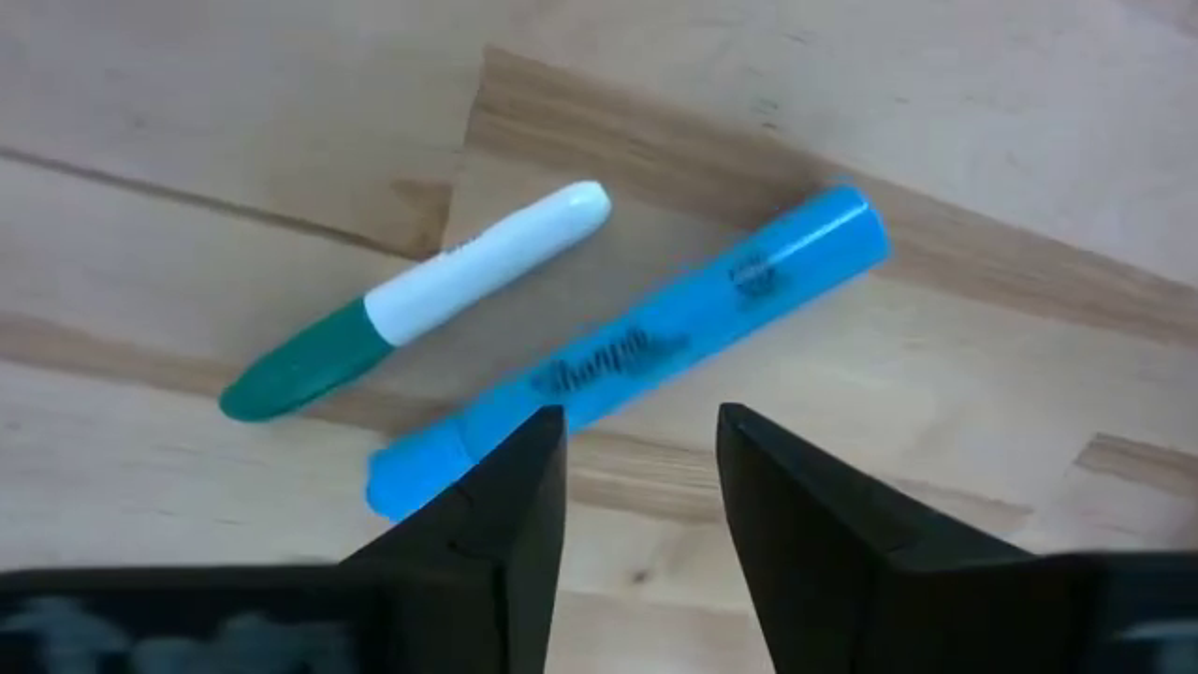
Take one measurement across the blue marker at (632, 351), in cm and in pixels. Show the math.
Actual size: about 11.9 cm
Endpoints: (366, 502), (878, 213)
Apparent size = sqrt((878 - 366)^2 + (502 - 213)^2) = 588 px
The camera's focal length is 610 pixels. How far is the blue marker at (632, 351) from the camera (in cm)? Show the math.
Distance = focal length * actual size / apparent size = 610 * 11.9 / 588 = 12.3 cm
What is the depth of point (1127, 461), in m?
0.170
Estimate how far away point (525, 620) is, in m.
0.073
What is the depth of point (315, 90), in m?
0.106
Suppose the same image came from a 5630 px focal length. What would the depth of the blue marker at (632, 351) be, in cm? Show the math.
Distance = focal length * actual size / apparent size = 5630 * 11.9 / 588 = 113.9 cm
